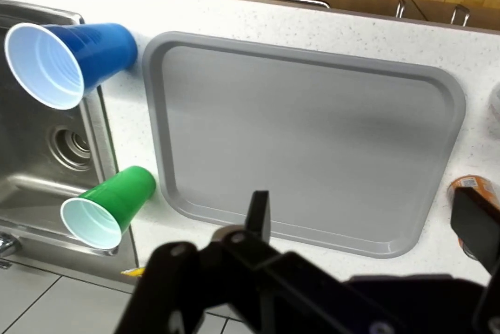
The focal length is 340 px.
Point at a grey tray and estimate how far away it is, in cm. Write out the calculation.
Location: (326, 128)
Edges: (152, 127), (444, 167)
Apparent size = √((444 - 152)² + (167 - 127)²) = 295 px
Physical size ≈ 41.4 cm
Distance = focal length × physical size / apparent size = 340 × 41.4 / 295 = 47.7 cm
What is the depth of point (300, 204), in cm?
53.3
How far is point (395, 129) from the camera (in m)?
0.439
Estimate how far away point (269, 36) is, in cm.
41.6
